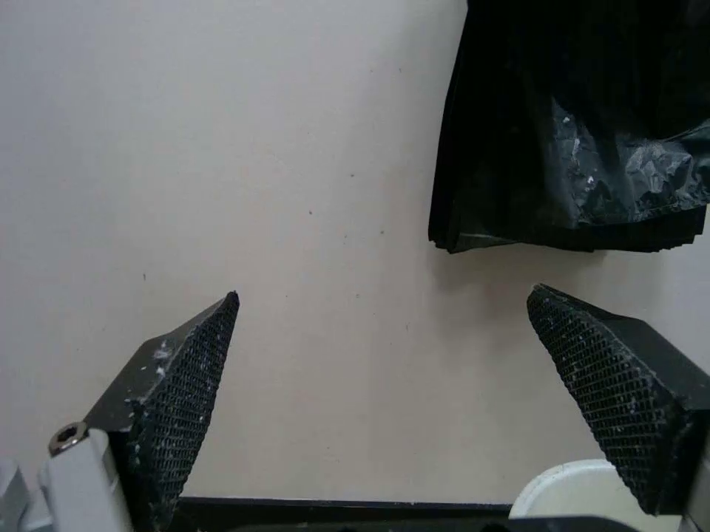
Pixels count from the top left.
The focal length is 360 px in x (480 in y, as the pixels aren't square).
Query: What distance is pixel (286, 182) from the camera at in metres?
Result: approx. 0.531 m
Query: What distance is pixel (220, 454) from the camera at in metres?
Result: approx. 0.603 m
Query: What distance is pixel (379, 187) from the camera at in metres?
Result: approx. 0.529 m
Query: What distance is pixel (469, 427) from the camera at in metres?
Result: approx. 0.593 m
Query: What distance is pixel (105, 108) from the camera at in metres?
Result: approx. 0.515 m
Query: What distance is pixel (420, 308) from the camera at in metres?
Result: approx. 0.561 m
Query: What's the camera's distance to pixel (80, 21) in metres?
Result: approx. 0.494 m
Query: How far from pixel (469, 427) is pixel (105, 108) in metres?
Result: approx. 0.669 m
